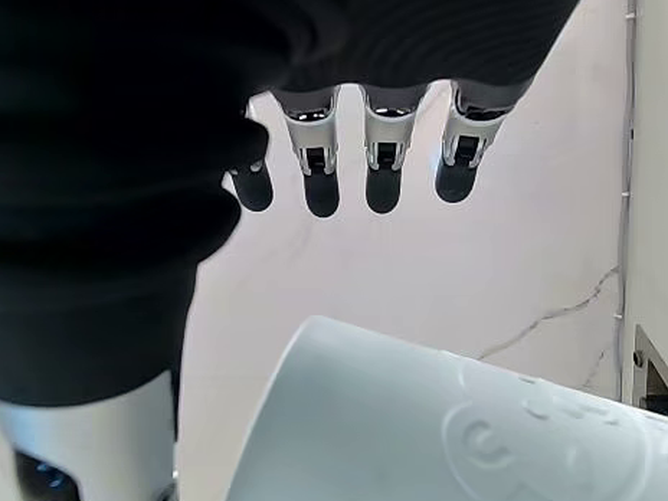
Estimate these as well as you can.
So how far away from us is pixel x=151, y=447 in this picture? Measure in meters.
About 0.074m.
So is pixel x=638, y=432 further from the camera than 0.18m, would you say? Answer yes or no.
No.
For this image, determine the depth of pixel x=484, y=197. Measure in meters.
About 0.769m.
